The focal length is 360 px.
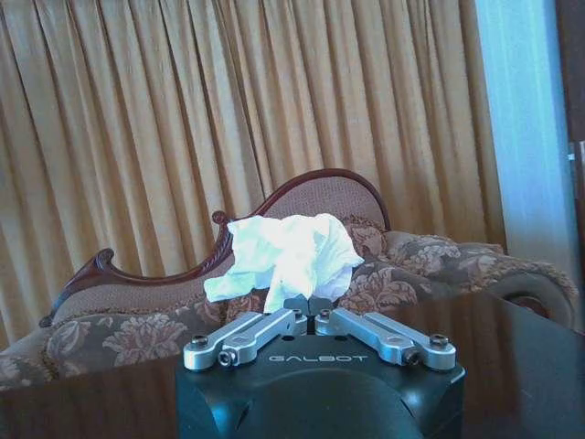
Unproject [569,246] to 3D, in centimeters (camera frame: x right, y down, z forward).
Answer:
(124.8, 10.7, 158.0)

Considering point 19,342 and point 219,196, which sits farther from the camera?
point 219,196

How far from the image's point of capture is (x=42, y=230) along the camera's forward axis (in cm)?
213.6

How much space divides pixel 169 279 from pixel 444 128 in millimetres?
1949

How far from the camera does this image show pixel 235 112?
2.149 metres

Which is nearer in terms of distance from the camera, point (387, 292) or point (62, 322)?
point (387, 292)

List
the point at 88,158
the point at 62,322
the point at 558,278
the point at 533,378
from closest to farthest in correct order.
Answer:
the point at 533,378 < the point at 558,278 < the point at 62,322 < the point at 88,158

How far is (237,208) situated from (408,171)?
113.2 cm

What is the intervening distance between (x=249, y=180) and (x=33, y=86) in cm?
135.3

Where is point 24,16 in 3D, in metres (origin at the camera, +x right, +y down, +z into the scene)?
(-1.498, -1.172, 2.020)

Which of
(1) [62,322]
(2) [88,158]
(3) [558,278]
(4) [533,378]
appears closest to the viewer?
(4) [533,378]

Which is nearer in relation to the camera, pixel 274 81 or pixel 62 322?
pixel 62 322

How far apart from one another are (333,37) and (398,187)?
1038 millimetres

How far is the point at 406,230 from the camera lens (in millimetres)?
2355

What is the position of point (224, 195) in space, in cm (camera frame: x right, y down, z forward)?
(-39.0, -16.6, 218.8)

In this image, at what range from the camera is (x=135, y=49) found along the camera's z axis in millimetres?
2092

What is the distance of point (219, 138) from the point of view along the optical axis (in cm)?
215.9

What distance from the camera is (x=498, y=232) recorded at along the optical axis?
2381 mm

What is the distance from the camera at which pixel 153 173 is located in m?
2.153

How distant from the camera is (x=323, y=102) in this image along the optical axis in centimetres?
225.6

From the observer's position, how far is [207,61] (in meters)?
2.118

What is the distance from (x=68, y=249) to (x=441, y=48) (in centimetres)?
267.4

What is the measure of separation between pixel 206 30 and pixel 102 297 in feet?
5.225
